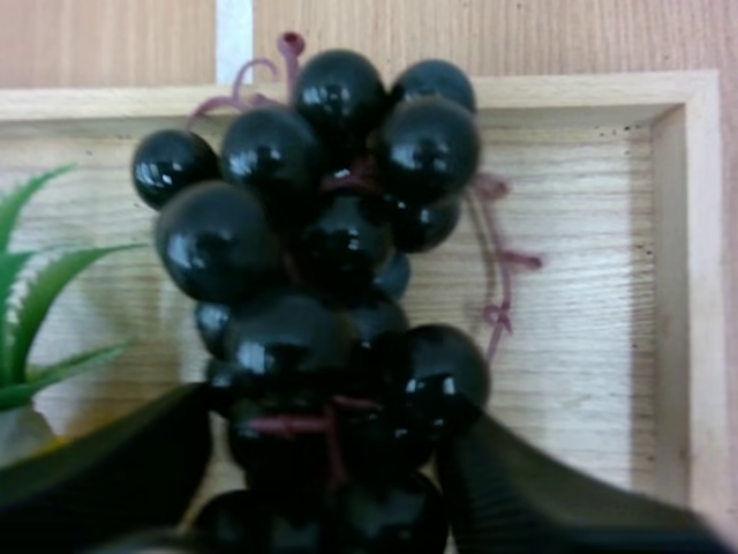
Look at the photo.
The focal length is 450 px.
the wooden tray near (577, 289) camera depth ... 4.8 in
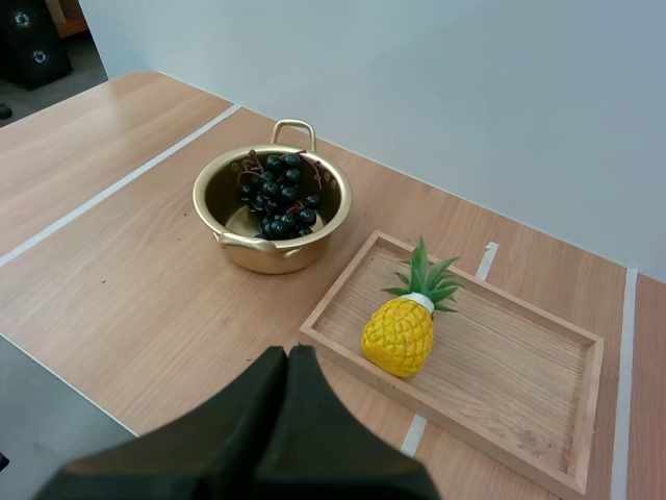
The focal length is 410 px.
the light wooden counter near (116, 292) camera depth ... 16.2 in
